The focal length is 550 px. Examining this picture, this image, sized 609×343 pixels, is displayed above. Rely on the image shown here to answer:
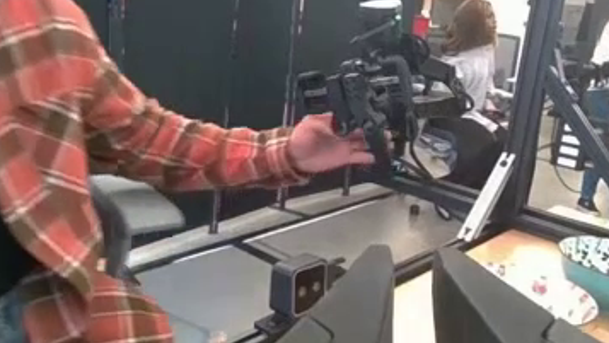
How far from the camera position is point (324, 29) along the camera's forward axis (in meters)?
2.594

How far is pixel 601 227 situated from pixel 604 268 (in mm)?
174

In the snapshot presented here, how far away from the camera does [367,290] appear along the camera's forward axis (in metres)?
0.081

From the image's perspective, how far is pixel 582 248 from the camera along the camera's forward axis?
666mm

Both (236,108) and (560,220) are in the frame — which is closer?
(560,220)

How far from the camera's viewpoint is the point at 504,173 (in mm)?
826

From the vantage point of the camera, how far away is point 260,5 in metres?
2.312

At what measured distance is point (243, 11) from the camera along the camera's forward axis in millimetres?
2261

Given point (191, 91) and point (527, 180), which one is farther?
point (191, 91)

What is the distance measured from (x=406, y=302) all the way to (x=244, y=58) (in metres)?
1.846

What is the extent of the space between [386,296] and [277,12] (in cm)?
240.7

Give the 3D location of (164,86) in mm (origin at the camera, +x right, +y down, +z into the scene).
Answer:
(-508, -313, 2119)

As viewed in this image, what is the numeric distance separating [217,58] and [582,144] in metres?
1.707

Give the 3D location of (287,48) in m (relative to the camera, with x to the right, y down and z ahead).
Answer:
(-0.067, -0.536, 2.470)

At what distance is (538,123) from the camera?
0.800 metres

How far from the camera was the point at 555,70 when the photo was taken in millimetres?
763
